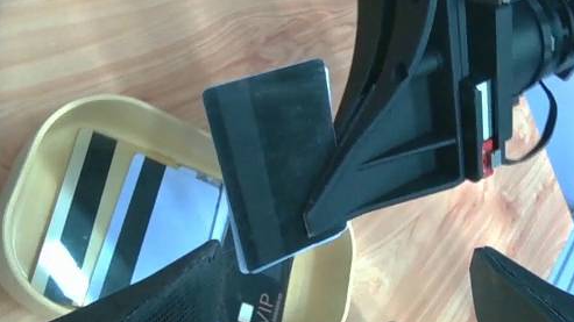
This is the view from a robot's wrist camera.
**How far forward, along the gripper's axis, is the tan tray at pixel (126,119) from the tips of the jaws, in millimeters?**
~104 mm.

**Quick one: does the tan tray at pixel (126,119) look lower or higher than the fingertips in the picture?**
Higher.

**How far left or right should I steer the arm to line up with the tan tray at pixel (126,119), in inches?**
Left 4.5 in.

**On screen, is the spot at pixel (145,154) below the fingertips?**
No.

